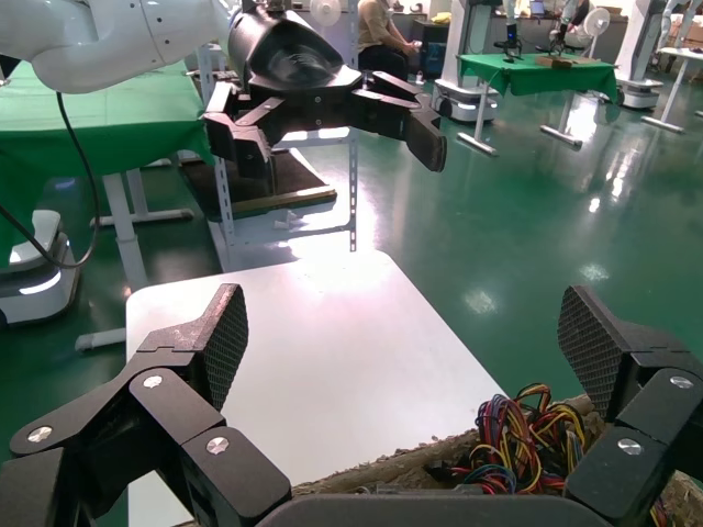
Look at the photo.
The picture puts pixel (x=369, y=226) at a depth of 2.8 m.
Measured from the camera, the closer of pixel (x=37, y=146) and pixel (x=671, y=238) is pixel (x=37, y=146).
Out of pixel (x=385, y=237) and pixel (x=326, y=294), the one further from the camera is pixel (x=385, y=237).
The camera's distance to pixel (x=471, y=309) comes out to 2.1 m.
